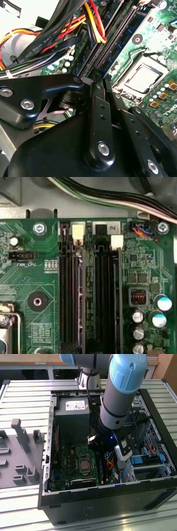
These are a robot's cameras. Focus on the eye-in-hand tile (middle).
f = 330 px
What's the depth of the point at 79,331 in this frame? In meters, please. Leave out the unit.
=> 0.186
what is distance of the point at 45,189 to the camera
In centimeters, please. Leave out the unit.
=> 20.0
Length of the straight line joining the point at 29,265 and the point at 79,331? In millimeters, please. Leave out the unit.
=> 48
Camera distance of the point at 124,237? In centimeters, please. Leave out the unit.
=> 19.2
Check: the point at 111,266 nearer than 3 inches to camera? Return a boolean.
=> false
